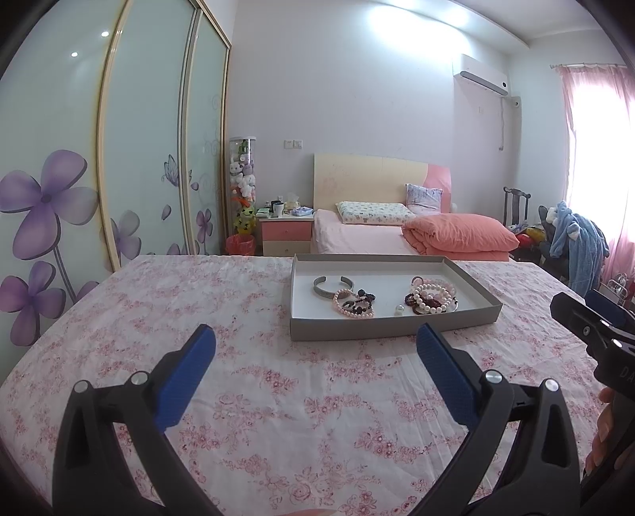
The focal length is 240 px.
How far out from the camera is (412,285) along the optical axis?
408mm

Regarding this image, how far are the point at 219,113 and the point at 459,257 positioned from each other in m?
2.27

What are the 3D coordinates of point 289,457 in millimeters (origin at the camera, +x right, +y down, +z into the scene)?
(-22, 161, 149)

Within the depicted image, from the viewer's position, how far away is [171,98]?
1.04 meters

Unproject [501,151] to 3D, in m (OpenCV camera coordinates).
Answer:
(2.379, -1.376, 2.229)

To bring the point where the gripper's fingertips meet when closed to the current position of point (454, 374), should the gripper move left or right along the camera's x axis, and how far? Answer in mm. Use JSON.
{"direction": "right", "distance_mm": 50}

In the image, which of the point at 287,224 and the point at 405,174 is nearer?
the point at 287,224

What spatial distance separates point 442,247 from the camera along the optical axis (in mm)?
1232

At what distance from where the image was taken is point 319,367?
25.0 cm

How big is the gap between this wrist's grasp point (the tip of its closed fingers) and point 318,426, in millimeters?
124

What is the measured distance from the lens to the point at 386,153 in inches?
87.70

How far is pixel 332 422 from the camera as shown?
18.4 cm

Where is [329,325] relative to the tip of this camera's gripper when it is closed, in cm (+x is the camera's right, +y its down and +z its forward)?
(1.6, 4.3, 14.8)

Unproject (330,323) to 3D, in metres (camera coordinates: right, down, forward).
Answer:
(0.016, 0.075, 0.278)

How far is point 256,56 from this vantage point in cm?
175.6

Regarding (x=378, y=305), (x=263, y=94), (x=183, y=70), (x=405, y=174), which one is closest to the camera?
(x=378, y=305)

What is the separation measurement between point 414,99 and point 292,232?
1906 mm

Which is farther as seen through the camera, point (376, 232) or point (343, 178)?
point (343, 178)

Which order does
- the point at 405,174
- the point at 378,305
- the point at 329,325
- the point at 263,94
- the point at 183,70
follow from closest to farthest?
the point at 329,325 < the point at 378,305 < the point at 183,70 < the point at 263,94 < the point at 405,174

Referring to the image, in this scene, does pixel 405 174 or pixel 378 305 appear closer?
pixel 378 305

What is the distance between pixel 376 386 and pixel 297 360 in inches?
3.70

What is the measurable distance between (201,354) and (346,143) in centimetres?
241.4

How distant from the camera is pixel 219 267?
1.571ft

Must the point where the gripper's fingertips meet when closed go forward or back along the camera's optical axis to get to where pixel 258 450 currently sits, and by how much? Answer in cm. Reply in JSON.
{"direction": "forward", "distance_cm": 2.1}

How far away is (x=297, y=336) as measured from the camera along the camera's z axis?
285 mm

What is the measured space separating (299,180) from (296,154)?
0.27 metres

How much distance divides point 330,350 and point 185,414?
179mm
